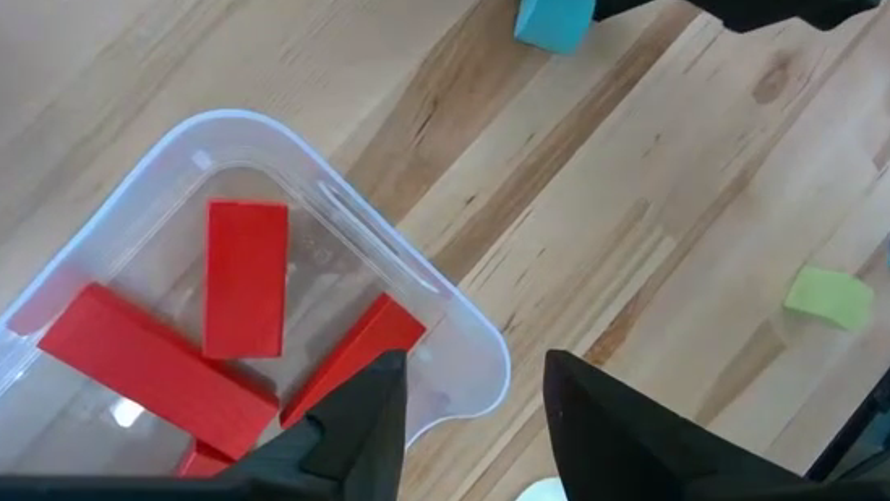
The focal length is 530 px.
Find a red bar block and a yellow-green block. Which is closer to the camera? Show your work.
Red bar block: at (102, 338), depth ≈ 19.9 cm
Yellow-green block: at (827, 295), depth ≈ 32.1 cm
Compare the depths: 19.9 < 32.1
Closer to the camera: red bar block
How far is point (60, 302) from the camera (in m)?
0.21
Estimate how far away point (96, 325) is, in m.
0.20
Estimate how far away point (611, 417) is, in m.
0.08
